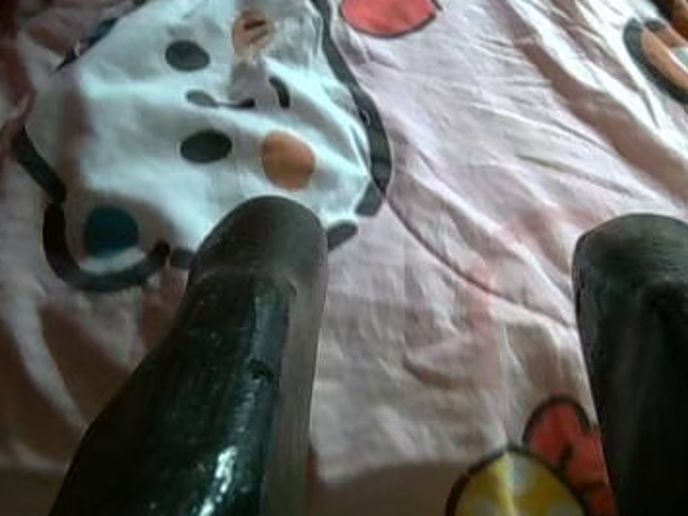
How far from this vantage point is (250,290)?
0.246 feet

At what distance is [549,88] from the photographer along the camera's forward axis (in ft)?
1.371

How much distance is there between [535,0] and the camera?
448 mm

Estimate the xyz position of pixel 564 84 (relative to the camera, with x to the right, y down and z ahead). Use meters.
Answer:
(0.121, -0.095, 0.417)

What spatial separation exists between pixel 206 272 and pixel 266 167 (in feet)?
0.938

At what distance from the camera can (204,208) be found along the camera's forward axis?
350 mm

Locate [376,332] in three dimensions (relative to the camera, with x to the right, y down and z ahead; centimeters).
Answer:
(1.4, 3.1, 33.2)

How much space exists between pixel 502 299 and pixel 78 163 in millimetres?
199

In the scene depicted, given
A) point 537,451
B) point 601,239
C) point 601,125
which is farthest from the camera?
point 601,125

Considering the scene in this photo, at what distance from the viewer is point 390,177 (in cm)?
37.2

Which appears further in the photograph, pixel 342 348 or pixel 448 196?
pixel 448 196

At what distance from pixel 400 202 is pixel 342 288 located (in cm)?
5.3

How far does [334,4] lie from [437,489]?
0.851 ft

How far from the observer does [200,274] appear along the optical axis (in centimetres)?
8.3

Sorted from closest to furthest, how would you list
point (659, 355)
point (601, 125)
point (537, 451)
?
point (659, 355), point (537, 451), point (601, 125)

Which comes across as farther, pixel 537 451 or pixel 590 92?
pixel 590 92

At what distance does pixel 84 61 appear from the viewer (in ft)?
1.252

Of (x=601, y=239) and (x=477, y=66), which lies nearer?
(x=601, y=239)

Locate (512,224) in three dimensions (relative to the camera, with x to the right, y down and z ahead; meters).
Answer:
(0.080, -0.016, 0.364)

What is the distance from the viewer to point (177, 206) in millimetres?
349

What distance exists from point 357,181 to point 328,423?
11.4 centimetres

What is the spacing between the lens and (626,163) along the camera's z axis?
0.393m

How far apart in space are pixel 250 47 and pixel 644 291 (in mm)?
350
